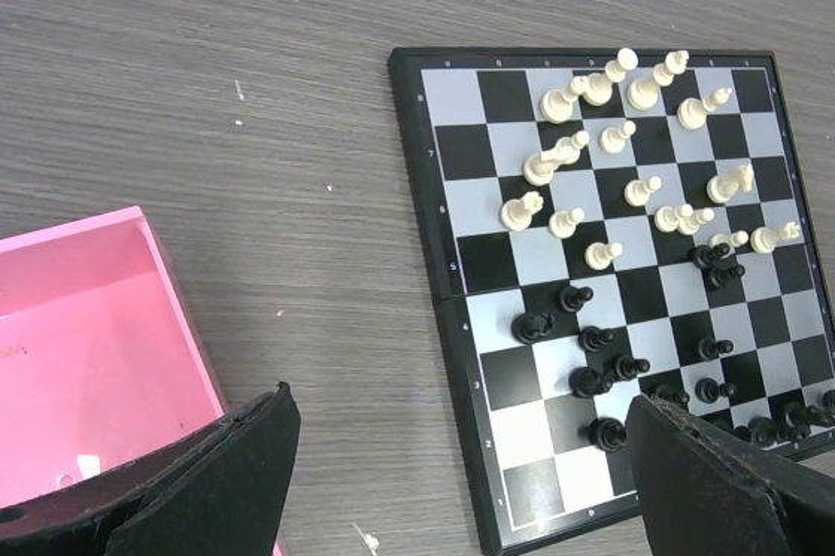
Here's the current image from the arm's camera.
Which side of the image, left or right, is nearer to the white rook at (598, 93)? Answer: Right
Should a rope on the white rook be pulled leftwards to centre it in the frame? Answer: Yes
